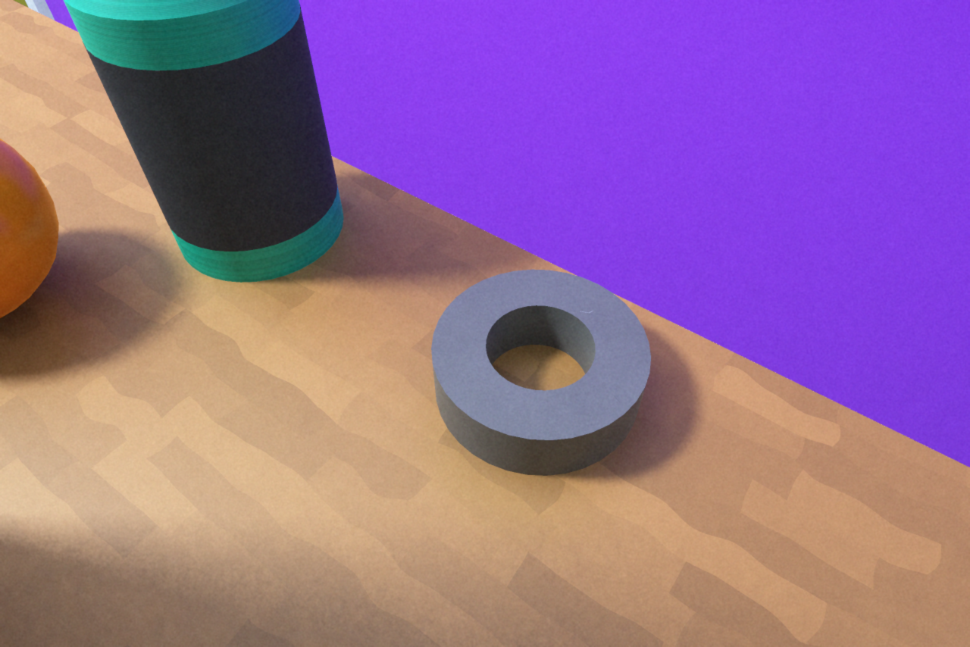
Any idea how far point [617, 290] is from point [770, 637]?
(a) 143.4 centimetres
(b) 83.5 centimetres
(c) 246.4 centimetres
(d) 48.6 centimetres
=> (d)
Point [617, 290] — depth?
(a) 63.1 centimetres
(b) 38.2 centimetres
(c) 23.1 centimetres
(d) 14.0 centimetres
=> (a)
Depth of point [141, 89] from the viewer?
(a) 18.4 centimetres
(b) 39.2 centimetres
=> (a)
how far apart point [853, 573] and point [315, 98]
(a) 20.9 centimetres
(b) 13.5 centimetres
(c) 8.8 centimetres
=> (a)
